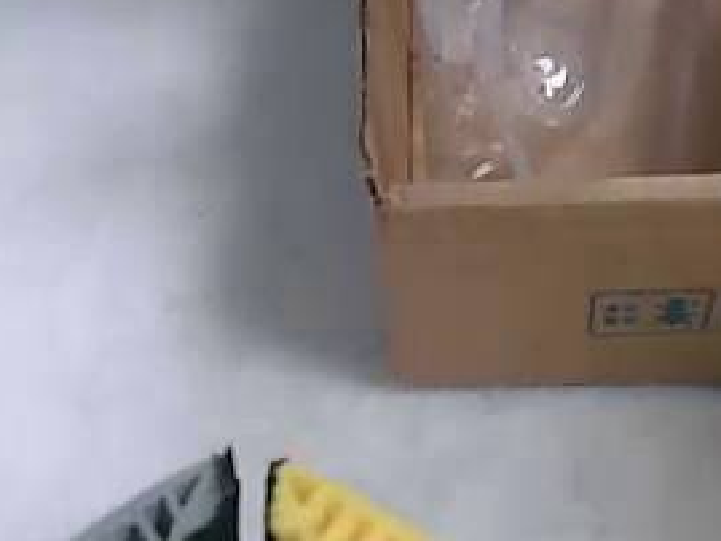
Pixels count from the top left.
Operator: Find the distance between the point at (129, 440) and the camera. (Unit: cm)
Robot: 25.2
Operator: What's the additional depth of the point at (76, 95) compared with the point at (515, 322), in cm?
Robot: 7.7
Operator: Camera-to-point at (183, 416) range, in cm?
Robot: 25.4
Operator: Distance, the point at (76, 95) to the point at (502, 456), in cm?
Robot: 14.7
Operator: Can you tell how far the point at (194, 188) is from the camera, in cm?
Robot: 29.0
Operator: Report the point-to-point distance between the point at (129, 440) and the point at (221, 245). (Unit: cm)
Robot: 5.2
